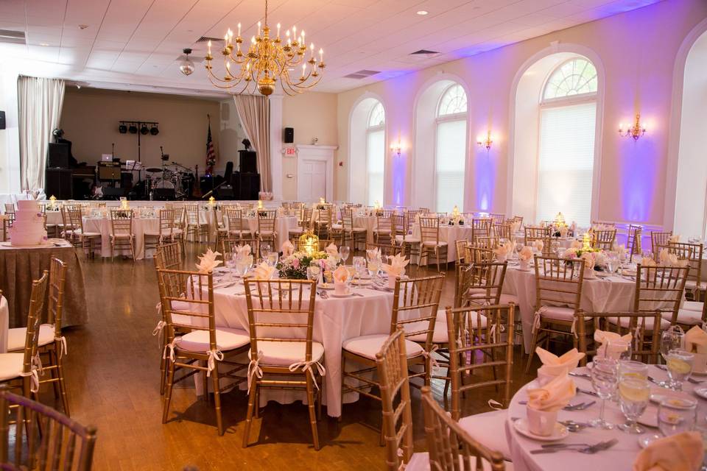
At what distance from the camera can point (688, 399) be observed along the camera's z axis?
2.13 metres

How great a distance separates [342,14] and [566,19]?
3.85m

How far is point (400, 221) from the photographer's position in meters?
13.2

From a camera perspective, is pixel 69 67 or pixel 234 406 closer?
pixel 234 406

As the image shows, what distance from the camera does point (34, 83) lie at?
48.2 feet

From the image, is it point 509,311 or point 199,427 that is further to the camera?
point 199,427

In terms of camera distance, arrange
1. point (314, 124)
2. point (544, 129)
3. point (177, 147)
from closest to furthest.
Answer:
point (544, 129) → point (314, 124) → point (177, 147)

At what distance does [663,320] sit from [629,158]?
5272 millimetres

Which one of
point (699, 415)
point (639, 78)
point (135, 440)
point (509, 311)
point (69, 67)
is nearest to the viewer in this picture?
point (699, 415)

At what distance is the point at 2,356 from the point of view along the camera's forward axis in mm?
3369

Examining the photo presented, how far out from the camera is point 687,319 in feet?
16.0

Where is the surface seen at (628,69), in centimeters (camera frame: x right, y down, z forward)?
(455, -275, 927)

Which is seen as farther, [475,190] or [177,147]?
[177,147]

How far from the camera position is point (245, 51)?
11594mm

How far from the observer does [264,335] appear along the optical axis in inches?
154

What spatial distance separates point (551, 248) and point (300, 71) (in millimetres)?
8885

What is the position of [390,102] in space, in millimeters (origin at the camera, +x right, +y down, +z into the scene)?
(1016, -3630, 15305)

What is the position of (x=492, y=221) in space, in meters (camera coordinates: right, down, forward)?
(2.50, -0.26, 10.10)

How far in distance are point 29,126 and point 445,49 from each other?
1078 centimetres

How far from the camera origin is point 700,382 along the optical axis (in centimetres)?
238

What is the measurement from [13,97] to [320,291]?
44.5 ft

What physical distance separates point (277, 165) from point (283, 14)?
27.0ft

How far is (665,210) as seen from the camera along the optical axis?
8773 mm
